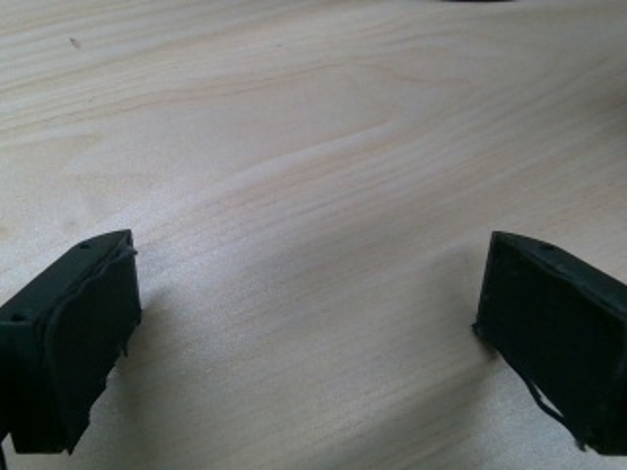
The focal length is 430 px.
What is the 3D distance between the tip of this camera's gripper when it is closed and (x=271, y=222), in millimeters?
15

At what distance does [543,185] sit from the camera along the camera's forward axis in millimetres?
127

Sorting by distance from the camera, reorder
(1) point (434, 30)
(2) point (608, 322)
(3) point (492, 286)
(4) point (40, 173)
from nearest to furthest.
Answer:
(2) point (608, 322)
(3) point (492, 286)
(4) point (40, 173)
(1) point (434, 30)

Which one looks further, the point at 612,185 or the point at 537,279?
the point at 612,185

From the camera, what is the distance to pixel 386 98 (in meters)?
0.138

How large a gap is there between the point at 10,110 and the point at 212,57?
0.067 metres

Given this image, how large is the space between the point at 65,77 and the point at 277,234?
91 millimetres

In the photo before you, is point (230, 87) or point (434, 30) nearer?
point (230, 87)

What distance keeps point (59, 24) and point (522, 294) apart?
16.9 cm

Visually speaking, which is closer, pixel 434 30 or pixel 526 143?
pixel 526 143

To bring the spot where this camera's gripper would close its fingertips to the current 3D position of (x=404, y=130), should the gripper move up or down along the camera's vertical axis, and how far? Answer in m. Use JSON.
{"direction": "up", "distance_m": 0.040}

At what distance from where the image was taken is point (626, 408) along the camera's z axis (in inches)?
2.56

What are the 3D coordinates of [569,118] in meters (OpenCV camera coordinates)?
(0.080, -0.037, 0.140)

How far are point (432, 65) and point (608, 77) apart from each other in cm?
5.9

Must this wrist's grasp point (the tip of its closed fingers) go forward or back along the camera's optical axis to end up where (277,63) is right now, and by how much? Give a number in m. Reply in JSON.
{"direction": "forward", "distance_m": 0.029}

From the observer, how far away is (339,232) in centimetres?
11.4

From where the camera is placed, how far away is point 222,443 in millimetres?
88

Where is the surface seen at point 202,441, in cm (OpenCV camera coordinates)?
(-2.3, 4.4, 8.8)

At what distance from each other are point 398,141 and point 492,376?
69 millimetres

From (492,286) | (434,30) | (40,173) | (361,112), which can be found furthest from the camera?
(434,30)

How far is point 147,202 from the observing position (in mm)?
113

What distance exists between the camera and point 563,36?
159 millimetres

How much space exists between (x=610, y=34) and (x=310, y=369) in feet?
0.529

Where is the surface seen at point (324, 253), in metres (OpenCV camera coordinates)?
(0.002, 0.005, 0.111)

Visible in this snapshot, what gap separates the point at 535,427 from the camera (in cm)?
9.6

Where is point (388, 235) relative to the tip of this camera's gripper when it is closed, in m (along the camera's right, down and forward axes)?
(0.021, -0.007, 0.001)

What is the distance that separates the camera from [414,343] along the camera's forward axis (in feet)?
0.334
